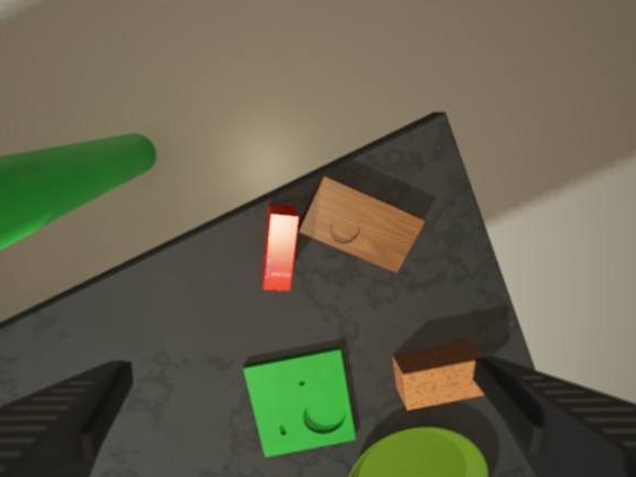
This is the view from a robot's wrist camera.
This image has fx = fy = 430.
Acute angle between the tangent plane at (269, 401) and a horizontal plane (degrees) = 0
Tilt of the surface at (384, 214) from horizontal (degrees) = 0
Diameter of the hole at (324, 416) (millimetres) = 46
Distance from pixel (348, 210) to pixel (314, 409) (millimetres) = 226
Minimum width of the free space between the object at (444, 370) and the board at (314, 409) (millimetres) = 54
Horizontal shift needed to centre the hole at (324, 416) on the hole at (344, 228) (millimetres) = 211
